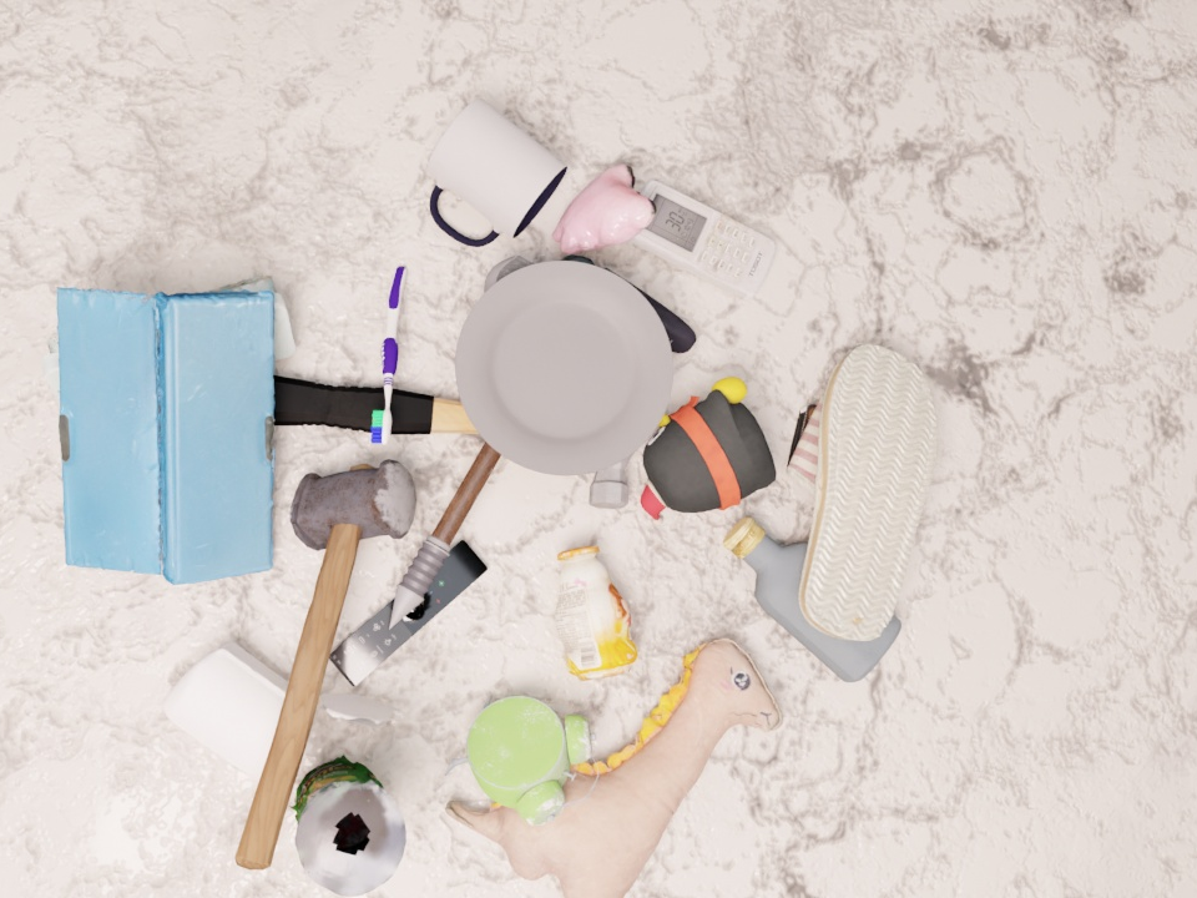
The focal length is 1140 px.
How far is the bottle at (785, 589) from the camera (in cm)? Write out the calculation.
Edges: (727, 534), (882, 658)
Actual span across the view ≈ 17.2 cm
Span in pixels = sqrt((882 - 727)^2 + (658 - 534)^2) = 198 px
Distance = focal length * actual span / span in pixels = 1140 * 17.2 / 198 = 99.0 cm
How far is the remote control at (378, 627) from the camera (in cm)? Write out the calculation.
Edges: (339, 672), (474, 552)
Actual span across the view ≈ 15.1 cm
Span in pixels = sqrt((474 - 339)^2 + (672 - 552)^2) = 181 px
Distance = focal length * actual span / span in pixels = 1140 * 15.1 / 181 = 95.1 cm
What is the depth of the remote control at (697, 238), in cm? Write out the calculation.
Edges: (640, 189), (774, 255)
Actual span across the view ≈ 13.7 cm
Span in pixels = sqrt((774 - 640)^2 + (255 - 189)^2) = 149 px
Distance = focal length * actual span / span in pixels = 1140 * 13.7 / 149 = 104.8 cm
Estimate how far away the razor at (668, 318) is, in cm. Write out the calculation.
Edges: (573, 254), (687, 351)
Actual span across the view ≈ 13.4 cm
Span in pixels = sqrt((687 - 573)^2 + (351 - 254)^2) = 150 px
Distance = focal length * actual span / span in pixels = 1140 * 13.4 / 150 = 101.8 cm
